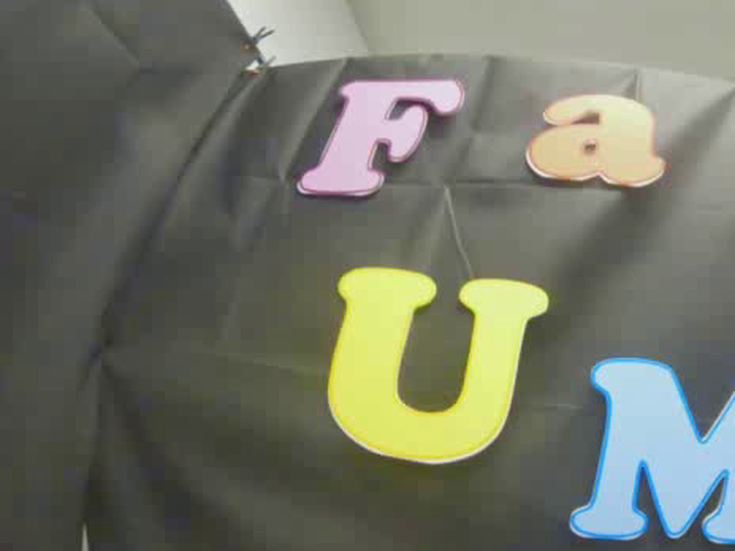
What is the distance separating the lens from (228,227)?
1069mm

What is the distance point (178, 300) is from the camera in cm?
101.9

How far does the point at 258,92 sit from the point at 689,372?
1.253 metres

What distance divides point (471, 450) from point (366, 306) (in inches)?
12.71

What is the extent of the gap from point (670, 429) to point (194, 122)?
134.8 cm

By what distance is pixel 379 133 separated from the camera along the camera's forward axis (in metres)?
1.061

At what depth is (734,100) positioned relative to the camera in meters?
0.797

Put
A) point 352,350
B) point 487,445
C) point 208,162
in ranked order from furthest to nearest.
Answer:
point 208,162
point 352,350
point 487,445

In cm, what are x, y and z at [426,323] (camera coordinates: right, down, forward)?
(9.8, 9.0, 82.9)

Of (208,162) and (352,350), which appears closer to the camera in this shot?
(352,350)

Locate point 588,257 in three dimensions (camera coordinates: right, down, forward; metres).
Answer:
(0.359, -0.041, 0.779)

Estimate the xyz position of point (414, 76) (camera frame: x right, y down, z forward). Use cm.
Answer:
(6.4, -52.3, 110.9)

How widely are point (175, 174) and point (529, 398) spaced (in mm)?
1012

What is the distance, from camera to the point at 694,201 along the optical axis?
74.8 cm

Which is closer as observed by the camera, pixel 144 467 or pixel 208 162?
pixel 144 467

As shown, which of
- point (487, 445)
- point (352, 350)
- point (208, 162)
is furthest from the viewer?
point (208, 162)

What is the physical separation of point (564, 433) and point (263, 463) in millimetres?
514

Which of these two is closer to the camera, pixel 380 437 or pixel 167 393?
pixel 380 437

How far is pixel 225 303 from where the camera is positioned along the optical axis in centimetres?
97.8

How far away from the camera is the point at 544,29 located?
79.56 inches

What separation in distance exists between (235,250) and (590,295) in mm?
696

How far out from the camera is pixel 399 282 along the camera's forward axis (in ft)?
2.841

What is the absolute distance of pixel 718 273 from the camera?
2.246 ft
